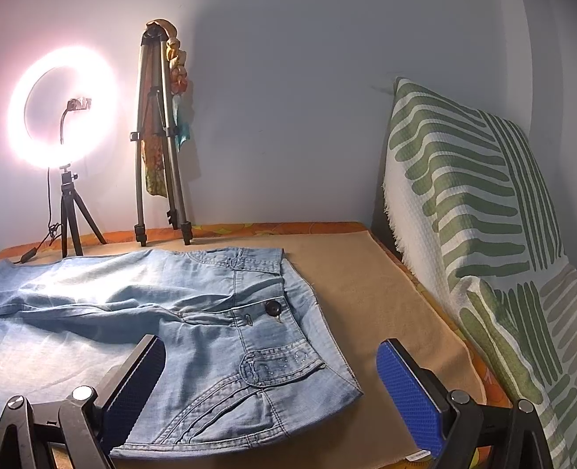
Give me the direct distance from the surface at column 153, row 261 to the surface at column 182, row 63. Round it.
They're about 14 inches apart.

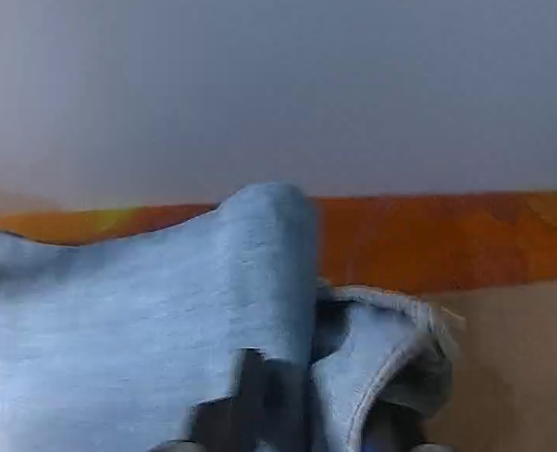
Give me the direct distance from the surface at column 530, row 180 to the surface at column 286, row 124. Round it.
They're about 6 inches apart.

